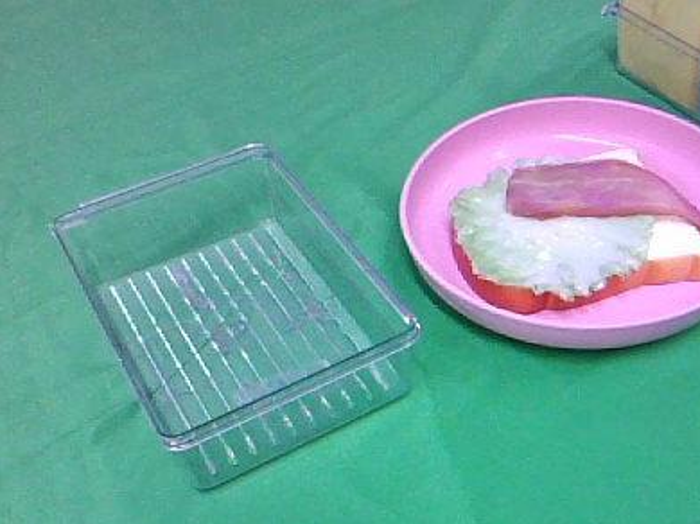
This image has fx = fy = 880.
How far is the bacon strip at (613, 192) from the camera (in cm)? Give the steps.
Real size ≈ 10.3 cm
Edge pixels: (509, 182), (686, 200)
Size in the image = √((686 − 509)² + (200 − 182)²) = 178 px
Distance = focal length × real size / size in the image = 880 × 10.3 / 178 = 50.9 cm
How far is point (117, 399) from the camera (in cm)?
47.3
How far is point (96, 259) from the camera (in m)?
0.523
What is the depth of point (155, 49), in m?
0.712
